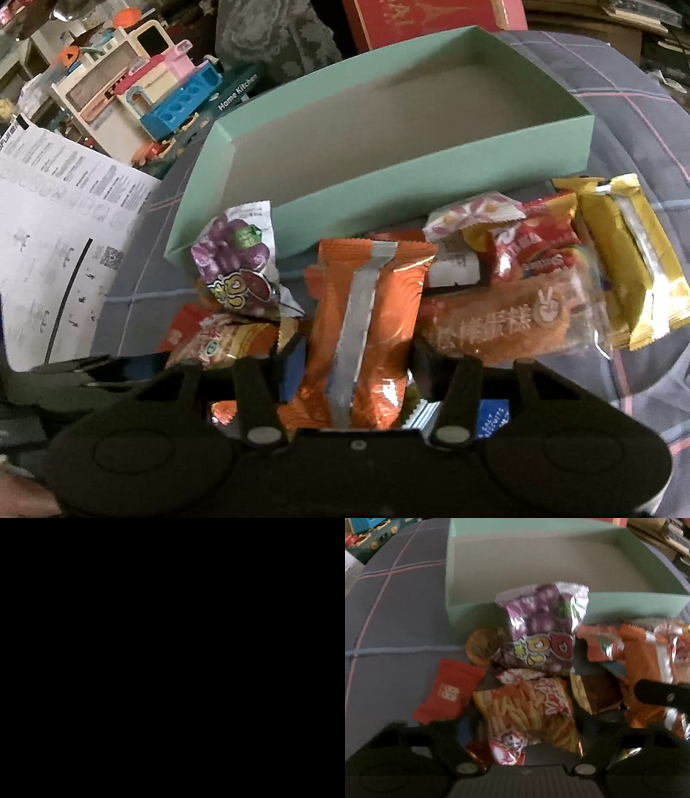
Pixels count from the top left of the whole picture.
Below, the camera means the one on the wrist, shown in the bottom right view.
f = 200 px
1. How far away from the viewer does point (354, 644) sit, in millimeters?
201 mm
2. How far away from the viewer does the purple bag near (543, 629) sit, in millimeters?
176 mm
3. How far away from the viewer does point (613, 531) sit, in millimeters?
357 mm
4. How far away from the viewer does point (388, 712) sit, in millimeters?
167 mm
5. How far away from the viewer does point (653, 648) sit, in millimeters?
161 mm
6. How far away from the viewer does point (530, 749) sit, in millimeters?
164 mm
